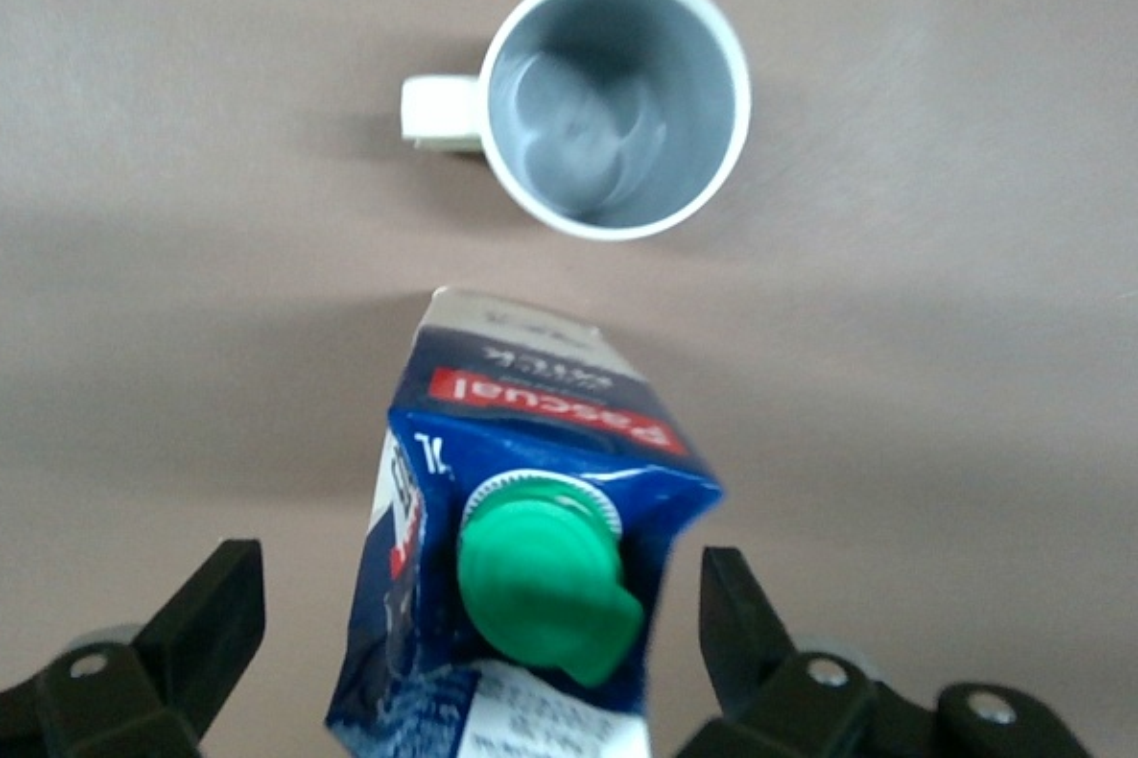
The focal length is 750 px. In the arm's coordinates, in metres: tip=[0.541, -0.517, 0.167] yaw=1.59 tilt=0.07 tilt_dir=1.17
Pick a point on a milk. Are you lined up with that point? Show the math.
Milk: at (544, 432)
Spot straight below the gripper: (483, 586)
Gap right in the image: about 0.013 m
Gap up in the image: about 0.038 m
Image right, in the arm's axes = (cos(yaw), sin(yaw)) = (cos(1.59), sin(1.59)) = (-0.019, 1.000)
Image up, in the arm's axes = (-sin(yaw), cos(yaw)) = (-1.000, -0.019)
Move = gap right * image right + gap up * image up = 0.013 * (-0.019, 1.000) + 0.038 * (-1.000, -0.019) = (-0.038, 0.012) m
Goal = tip + move = (0.541, -0.517) + (-0.038, 0.012) = (0.503, -0.505) m
Length of the move = sqrt((-0.038)^2 + 0.012^2) = 0.040 m
Lined up (within 0.02 m)? 0.040 >= 0.02, so no
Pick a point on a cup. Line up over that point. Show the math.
Cup: at (618, 98)
Spot straight below the gripper: (483, 586)
Gap right in the image: about 0.061 m
Gap up in the image: about 0.130 m
Image right, in the arm's axes = (cos(yaw), sin(yaw)) = (cos(1.59), sin(1.59)) = (-0.019, 1.000)
Image up, in the arm's axes = (-sin(yaw), cos(yaw)) = (-1.000, -0.019)
Move = gap right * image right + gap up * image up = 0.061 * (-0.019, 1.000) + 0.130 * (-1.000, -0.019) = (-0.131, 0.059) m
Goal = tip + move = (0.541, -0.517) + (-0.131, 0.059) = (0.410, -0.458) m
Length of the move = sqrt((-0.131)^2 + 0.059^2) = 0.144 m
Lined up to begin with (within 0.02 m)? 0.144 >= 0.02, so no
